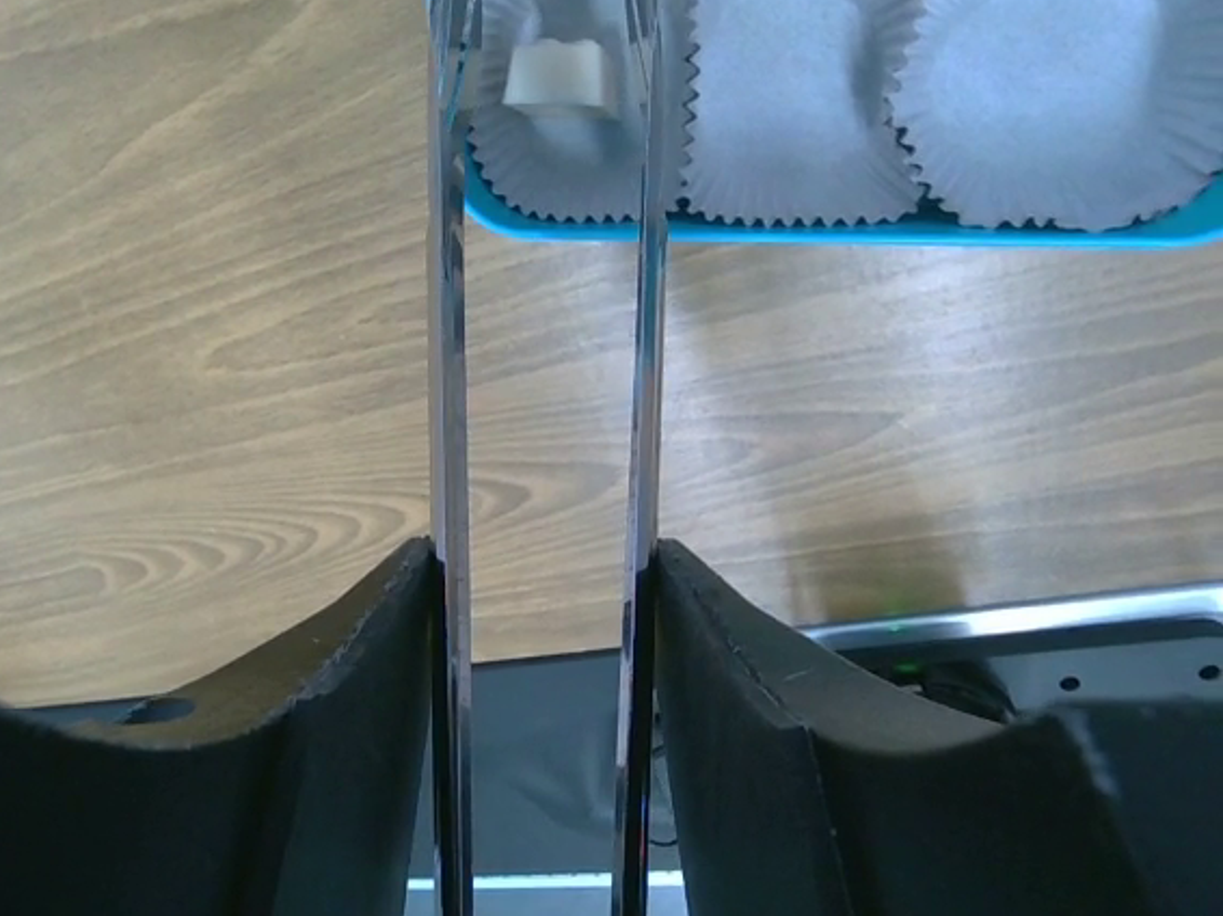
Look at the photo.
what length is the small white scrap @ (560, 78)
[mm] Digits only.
27
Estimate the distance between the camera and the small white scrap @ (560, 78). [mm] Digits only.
219
